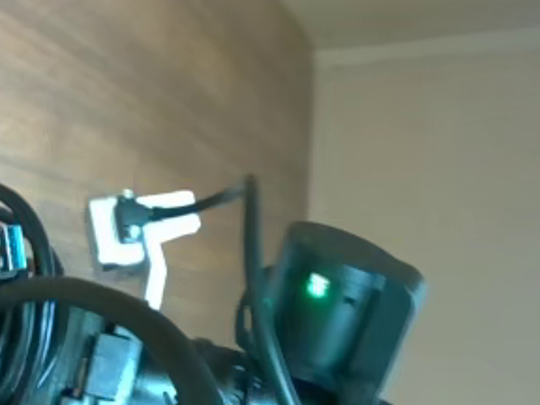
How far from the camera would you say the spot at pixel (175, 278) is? Roughly 59.6 cm.
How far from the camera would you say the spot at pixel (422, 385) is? Roughly 85.3 cm.
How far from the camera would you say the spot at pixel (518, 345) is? Roughly 81.7 cm.
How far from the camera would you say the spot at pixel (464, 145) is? Roughly 88.4 cm.
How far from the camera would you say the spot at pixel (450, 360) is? Roughly 84.4 cm.
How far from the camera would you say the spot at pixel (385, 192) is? Roughly 91.7 cm.
